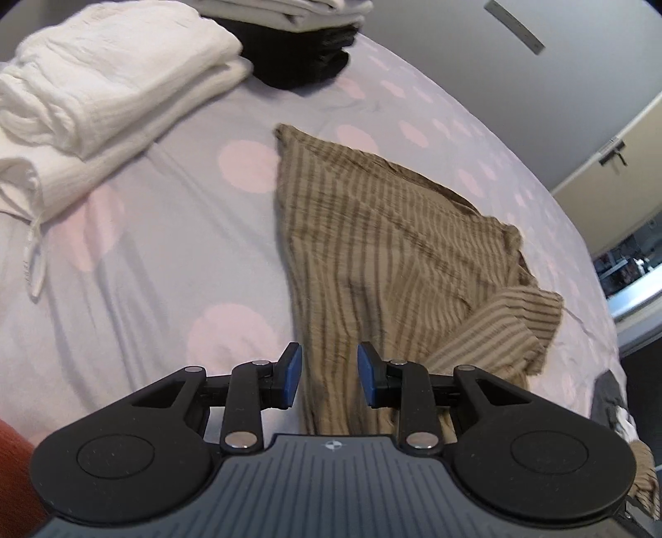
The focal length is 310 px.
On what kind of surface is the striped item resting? A pale, pink-dotted fabric cover
How far is the point at <342, 30> from me, looking through this camera, in m? 0.370
Tell me how far into the scene the big bed sheet seen at <137, 248> sits, measured from the camera. Give it in m. 0.189
How far off is the point at <479, 111> from whoever took this picture, in m? 1.522
Which would the camera see as farther away: the point at <428, 334> or the point at <176, 332>? point at <428, 334>
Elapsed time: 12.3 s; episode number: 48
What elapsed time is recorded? 12.3 s
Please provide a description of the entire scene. A black gripper with blue-tipped fingers is positioned over a pale surface covered in fabric with pink dots, on which a brown striped garment lies. Folded white fabric is stacked at the upper left, with a pile of dark and light folded fabric beside it. A grey wall and part of a door with a dark handle are visible in the background.
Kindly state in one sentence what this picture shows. The picture shows a two-fingered black gripper in front of a striped brown garment and stacks of folded fabric laid on a polka-dot cloth.
